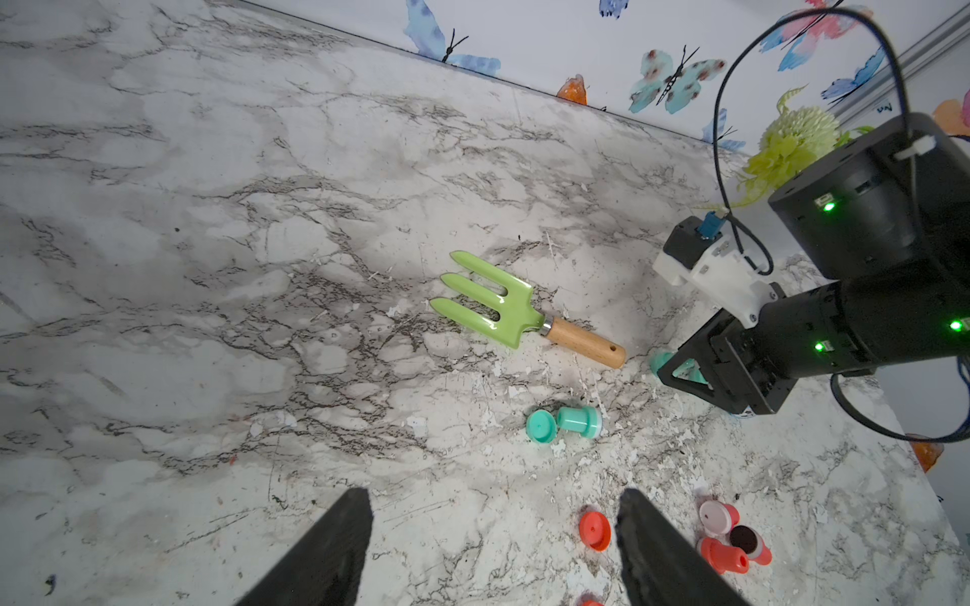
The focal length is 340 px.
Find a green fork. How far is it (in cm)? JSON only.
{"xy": [520, 318], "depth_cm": 32.5}
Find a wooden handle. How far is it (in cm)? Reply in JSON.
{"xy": [574, 337], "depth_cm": 31.9}
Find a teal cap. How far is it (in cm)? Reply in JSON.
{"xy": [540, 425], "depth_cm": 29.5}
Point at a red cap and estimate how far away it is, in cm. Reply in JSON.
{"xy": [594, 524], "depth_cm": 28.5}
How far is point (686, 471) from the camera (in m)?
0.342
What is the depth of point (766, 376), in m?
0.245
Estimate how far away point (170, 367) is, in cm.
21.9
